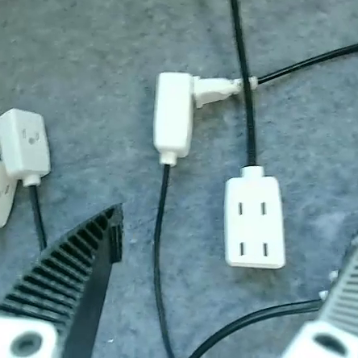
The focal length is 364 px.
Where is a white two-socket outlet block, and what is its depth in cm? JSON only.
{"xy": [252, 221], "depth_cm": 21.3}
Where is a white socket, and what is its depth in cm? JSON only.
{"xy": [173, 116], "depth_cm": 24.4}
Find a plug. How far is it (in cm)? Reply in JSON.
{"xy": [214, 91], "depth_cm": 25.4}
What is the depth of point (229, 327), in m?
0.21
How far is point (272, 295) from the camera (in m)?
0.21
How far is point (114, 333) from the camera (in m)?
0.24
